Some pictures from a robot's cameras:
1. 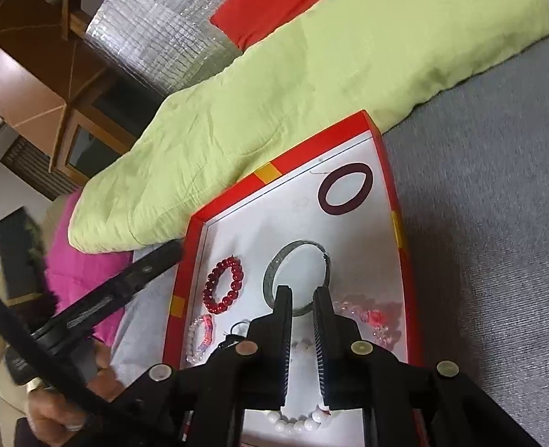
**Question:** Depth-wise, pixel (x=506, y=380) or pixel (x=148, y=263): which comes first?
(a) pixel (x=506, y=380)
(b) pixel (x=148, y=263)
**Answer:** (a) pixel (x=506, y=380)

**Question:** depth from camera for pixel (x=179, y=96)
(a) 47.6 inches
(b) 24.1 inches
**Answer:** (b) 24.1 inches

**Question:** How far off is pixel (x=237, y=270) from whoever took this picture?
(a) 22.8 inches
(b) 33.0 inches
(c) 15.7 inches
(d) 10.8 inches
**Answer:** (d) 10.8 inches

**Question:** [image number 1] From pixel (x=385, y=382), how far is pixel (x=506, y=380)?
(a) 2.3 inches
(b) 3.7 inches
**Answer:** (b) 3.7 inches

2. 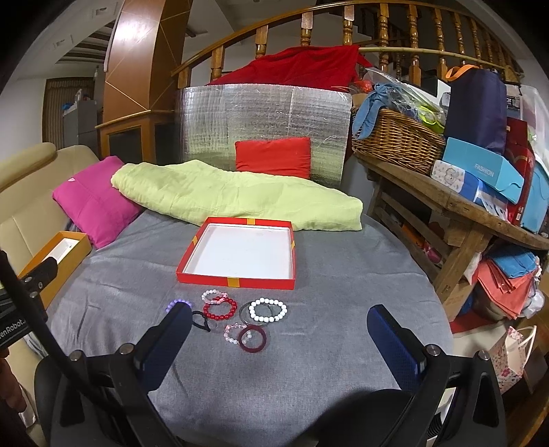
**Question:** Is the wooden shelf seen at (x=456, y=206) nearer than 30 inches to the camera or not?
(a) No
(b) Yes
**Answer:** (b) Yes

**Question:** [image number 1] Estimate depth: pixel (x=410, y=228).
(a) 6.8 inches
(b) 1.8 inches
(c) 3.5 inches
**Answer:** (a) 6.8 inches

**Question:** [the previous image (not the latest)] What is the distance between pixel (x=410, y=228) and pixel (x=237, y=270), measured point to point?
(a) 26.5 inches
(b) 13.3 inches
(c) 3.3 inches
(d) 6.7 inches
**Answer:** (d) 6.7 inches

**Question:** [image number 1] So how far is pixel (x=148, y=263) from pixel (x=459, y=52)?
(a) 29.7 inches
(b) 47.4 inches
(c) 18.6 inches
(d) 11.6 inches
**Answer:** (d) 11.6 inches

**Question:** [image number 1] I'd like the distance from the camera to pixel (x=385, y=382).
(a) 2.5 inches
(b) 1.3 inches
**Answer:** (a) 2.5 inches

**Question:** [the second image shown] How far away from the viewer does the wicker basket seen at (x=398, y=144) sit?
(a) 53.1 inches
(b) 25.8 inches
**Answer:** (b) 25.8 inches

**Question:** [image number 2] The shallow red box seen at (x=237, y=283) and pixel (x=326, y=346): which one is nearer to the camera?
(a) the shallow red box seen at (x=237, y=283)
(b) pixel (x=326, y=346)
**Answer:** (b) pixel (x=326, y=346)

